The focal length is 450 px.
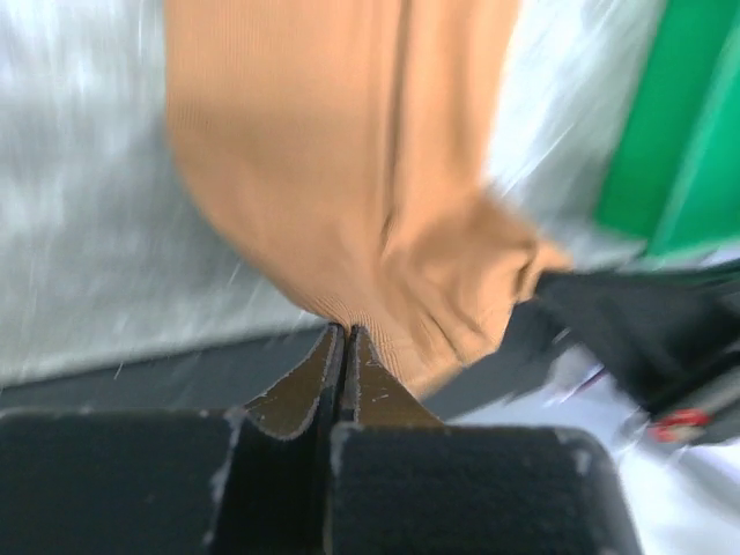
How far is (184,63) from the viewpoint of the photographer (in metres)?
0.17

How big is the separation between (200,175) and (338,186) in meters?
0.07

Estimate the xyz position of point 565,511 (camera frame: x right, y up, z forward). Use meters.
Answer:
(0.013, -0.015, 0.029)

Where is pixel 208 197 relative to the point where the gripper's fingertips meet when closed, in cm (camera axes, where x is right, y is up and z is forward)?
(-6.1, 5.3, 3.9)

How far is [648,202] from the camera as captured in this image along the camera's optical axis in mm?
347

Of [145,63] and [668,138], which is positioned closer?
[145,63]

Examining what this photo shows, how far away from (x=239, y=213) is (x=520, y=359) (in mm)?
304

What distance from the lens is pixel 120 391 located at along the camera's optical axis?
0.661 ft

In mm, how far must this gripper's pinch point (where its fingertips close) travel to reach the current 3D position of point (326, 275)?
76

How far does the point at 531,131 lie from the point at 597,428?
491 millimetres

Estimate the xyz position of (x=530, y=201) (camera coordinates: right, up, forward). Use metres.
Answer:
(0.118, 0.057, 0.329)

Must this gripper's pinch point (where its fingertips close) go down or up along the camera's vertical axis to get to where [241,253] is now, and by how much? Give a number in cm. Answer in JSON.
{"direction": "up", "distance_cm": 3.0}

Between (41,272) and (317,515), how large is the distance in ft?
0.52

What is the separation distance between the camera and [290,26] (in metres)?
0.18

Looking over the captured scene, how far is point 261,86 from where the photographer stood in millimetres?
186

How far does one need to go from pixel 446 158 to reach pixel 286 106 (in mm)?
101

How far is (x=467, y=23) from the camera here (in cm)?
23.0

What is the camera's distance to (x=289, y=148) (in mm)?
203

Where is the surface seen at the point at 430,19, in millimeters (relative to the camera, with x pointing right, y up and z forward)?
(30, 126, 217)

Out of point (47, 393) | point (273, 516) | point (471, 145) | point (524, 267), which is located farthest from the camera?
point (471, 145)

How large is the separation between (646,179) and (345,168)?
25.9 centimetres

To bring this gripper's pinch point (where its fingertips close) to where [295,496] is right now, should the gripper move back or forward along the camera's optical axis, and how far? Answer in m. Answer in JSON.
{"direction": "back", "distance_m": 0.094}

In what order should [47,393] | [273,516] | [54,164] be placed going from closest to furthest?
[273,516] → [54,164] → [47,393]

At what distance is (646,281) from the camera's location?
0.687 ft

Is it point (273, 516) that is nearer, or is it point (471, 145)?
point (273, 516)

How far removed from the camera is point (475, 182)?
27.1 centimetres

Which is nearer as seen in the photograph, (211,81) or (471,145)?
(211,81)
